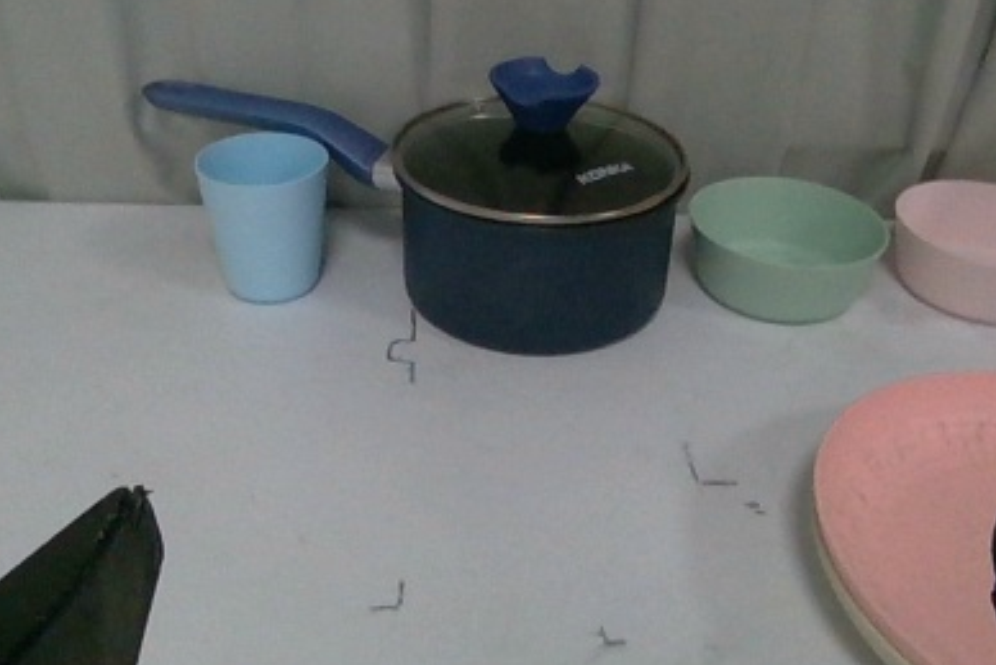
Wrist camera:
(1) Say how far the tool tip is from the pink plate near (951, 486). Tell me briefly.
Solution: The separation between the fingertips and the pink plate near (951, 486) measures 430 mm.
